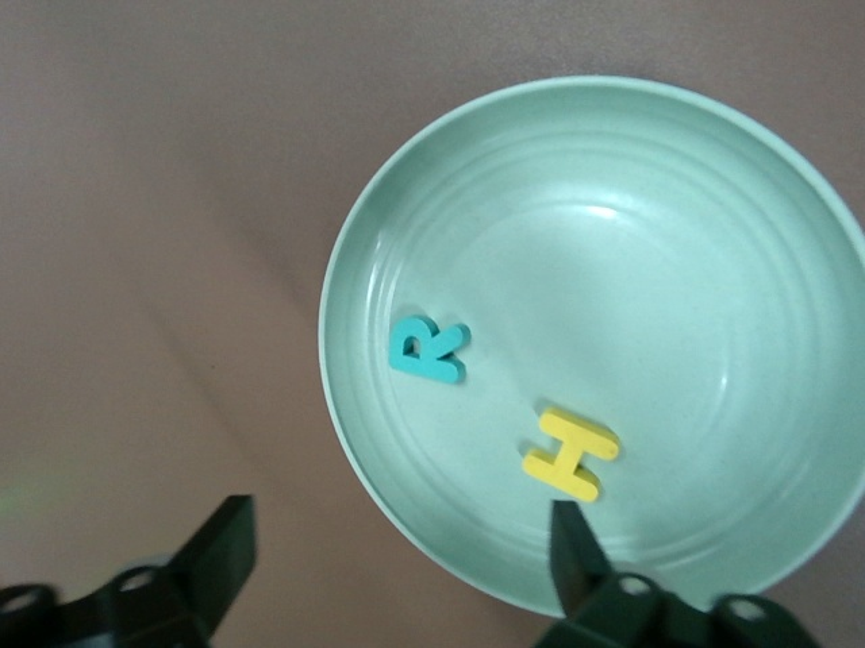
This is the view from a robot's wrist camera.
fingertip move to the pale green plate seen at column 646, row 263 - 87 millimeters right, 84 millimeters up, 34 millimeters forward
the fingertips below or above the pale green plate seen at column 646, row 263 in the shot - below
